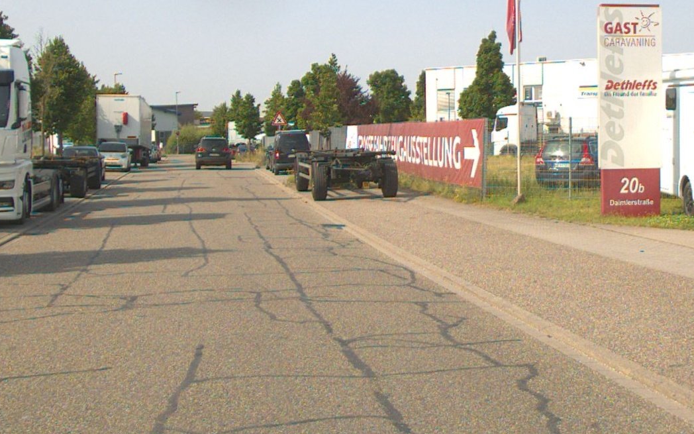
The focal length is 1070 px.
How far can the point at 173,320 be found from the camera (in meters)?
10.2

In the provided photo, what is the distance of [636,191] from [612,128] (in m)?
1.28

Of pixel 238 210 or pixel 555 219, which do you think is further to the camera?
pixel 238 210

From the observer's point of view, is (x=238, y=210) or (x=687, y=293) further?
(x=238, y=210)

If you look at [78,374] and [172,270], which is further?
[172,270]

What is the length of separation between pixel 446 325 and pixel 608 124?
38.8 feet

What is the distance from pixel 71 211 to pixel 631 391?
77.3 feet

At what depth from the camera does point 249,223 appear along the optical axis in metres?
23.0

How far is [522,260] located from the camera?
1444cm

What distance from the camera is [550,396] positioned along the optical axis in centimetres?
666

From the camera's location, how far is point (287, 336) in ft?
30.3

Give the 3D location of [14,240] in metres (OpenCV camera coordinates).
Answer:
(-6.21, 0.41, 20.54)

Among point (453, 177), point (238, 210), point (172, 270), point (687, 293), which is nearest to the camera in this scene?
point (687, 293)

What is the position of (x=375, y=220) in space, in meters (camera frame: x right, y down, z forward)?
(0.61, 0.08, 22.75)

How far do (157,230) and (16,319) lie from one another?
1046cm

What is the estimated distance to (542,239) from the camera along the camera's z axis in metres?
17.0

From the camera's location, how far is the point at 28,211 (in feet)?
77.9

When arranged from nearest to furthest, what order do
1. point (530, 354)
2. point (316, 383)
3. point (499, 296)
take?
1. point (316, 383)
2. point (530, 354)
3. point (499, 296)

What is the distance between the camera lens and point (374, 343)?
8889 millimetres

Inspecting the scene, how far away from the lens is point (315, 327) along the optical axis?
380 inches

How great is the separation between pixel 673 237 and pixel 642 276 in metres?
4.36

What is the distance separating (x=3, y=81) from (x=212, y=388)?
54.7 feet

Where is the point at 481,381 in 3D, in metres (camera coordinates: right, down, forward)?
(0.92, 1.06, 7.28)
